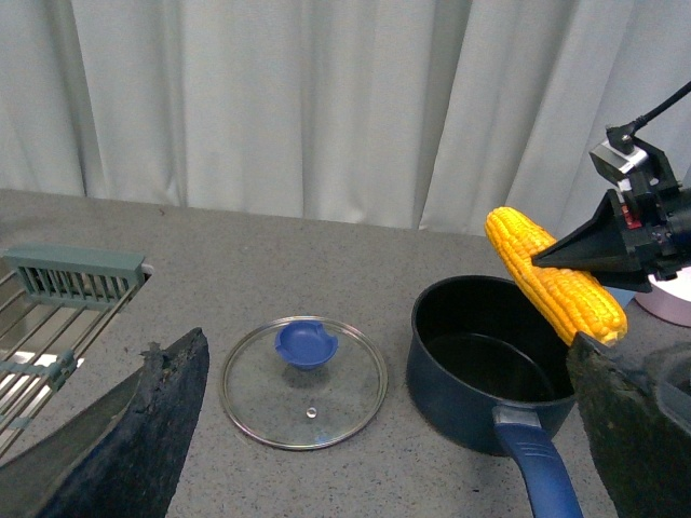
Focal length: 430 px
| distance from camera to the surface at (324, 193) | 72.2 cm |
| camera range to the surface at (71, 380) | 43.4 cm |
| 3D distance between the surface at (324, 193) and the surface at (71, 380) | 44.5 cm |
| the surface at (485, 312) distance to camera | 48.3 cm |
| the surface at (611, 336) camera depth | 28.1 cm |
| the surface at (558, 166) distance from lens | 63.7 cm |
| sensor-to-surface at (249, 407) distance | 41.1 cm |
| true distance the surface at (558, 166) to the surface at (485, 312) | 29.9 cm |
